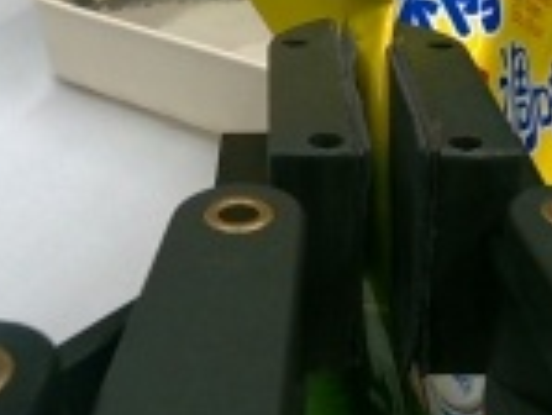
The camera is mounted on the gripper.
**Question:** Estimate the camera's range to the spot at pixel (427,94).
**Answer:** Roughly 3.6 in

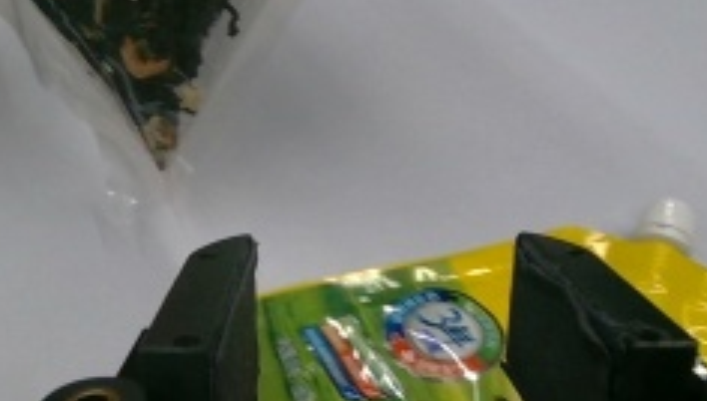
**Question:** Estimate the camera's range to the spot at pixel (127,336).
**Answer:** Roughly 9.7 in

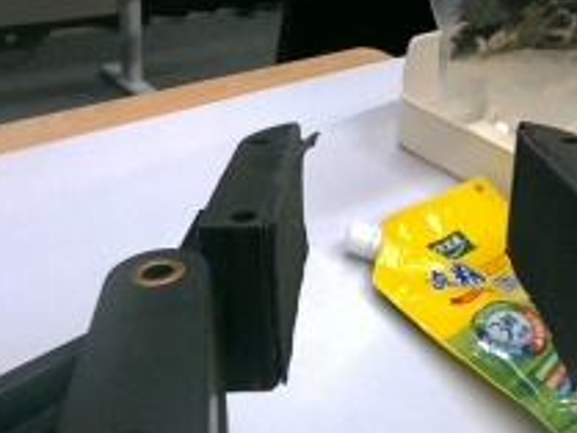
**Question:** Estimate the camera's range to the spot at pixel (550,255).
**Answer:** Roughly 3.7 in

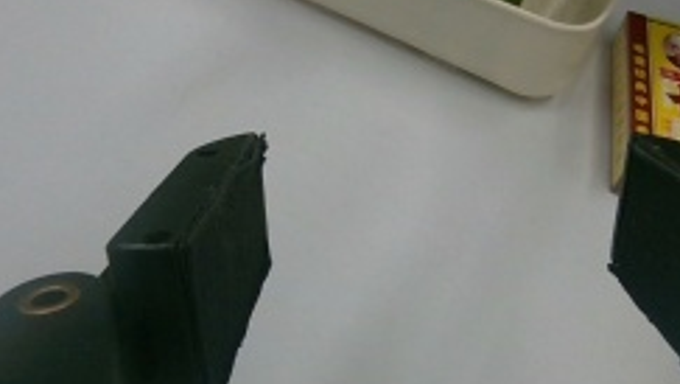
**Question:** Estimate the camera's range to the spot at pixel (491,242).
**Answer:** Roughly 9.6 in

